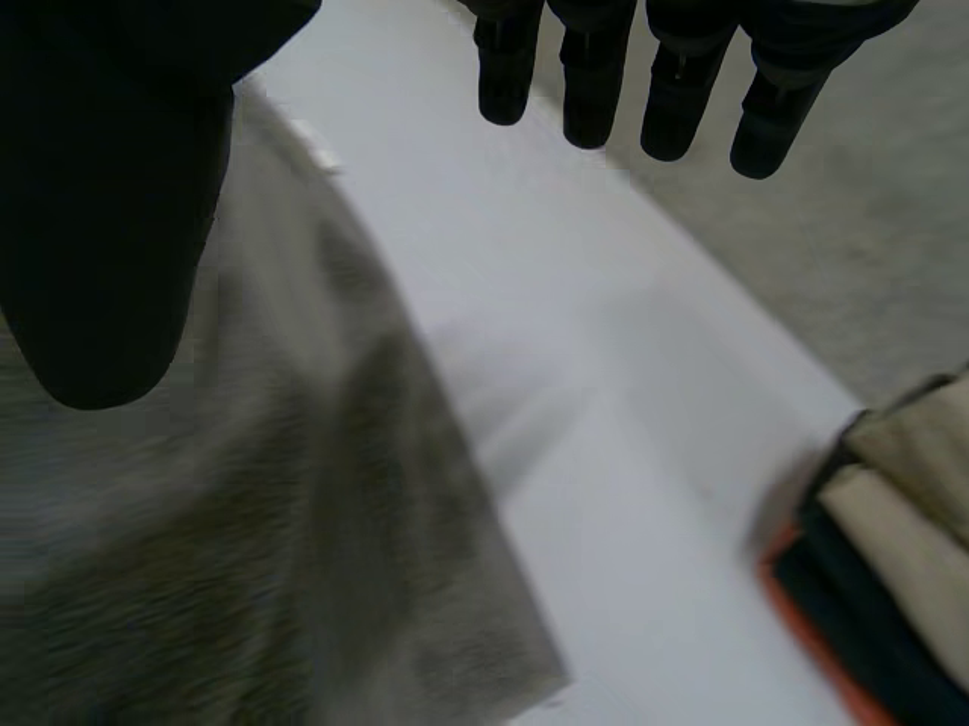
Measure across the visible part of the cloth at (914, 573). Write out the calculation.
Real size ~ 3.7 cm
Edges: (890, 592), (957, 543)
Size in the image = sqrt((957 - 890)**2 + (592 - 543)**2) = 83 px
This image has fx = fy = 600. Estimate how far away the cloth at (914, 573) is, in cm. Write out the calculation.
Depth = focal length * real size / size in the image = 600 * 3.7 / 83 = 26.7 cm
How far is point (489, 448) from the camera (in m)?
0.299
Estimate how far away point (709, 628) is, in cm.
30.3
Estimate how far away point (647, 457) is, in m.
0.366
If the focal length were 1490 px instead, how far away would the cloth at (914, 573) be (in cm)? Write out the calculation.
Depth = focal length * real size / size in the image = 1490 * 3.7 / 83 = 66.4 cm
